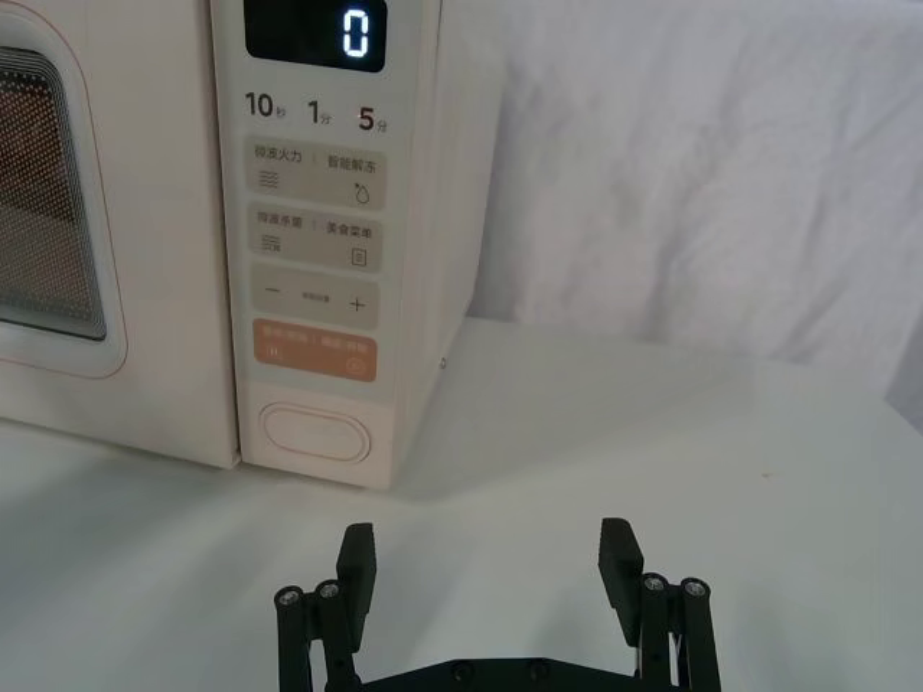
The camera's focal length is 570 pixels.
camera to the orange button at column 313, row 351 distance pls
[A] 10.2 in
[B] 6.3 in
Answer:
A
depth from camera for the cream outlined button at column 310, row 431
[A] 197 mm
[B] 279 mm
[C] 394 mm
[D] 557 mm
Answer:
B
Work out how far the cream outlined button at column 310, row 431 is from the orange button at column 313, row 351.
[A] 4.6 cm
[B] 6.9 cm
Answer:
A
